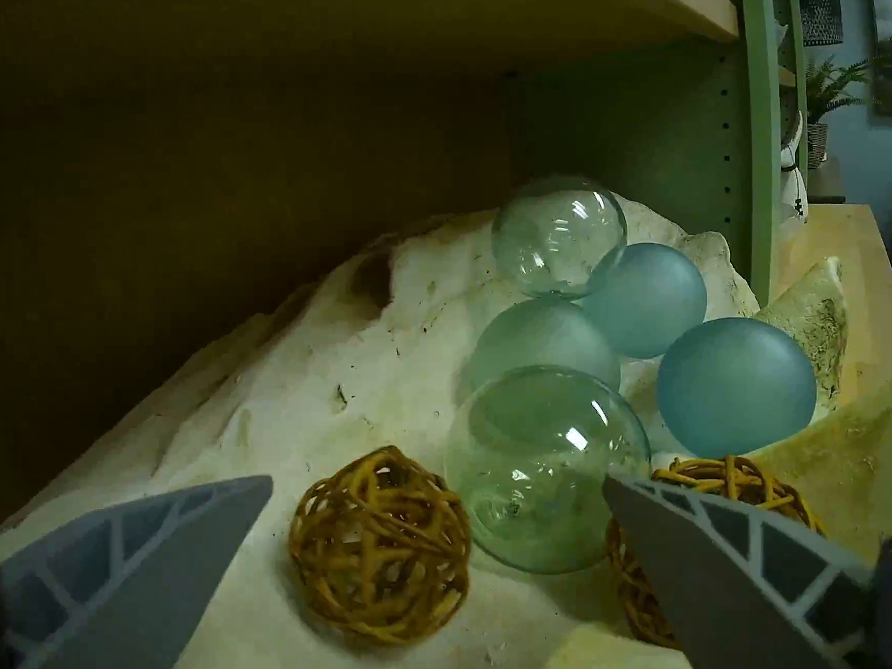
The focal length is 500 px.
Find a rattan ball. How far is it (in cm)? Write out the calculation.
Pixel: (377, 535)
Endpoints: (342, 469), (426, 636)
Span in pixels = √((426 - 342)² + (636 - 469)²) = 187 px
Physical span ≈ 7.5 cm
Depth = focal length × physical span / span in pixels = 500 × 7.5 / 187 = 20.1 cm
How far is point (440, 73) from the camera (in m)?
0.49
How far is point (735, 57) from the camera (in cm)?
42.4
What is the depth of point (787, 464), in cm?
21.1
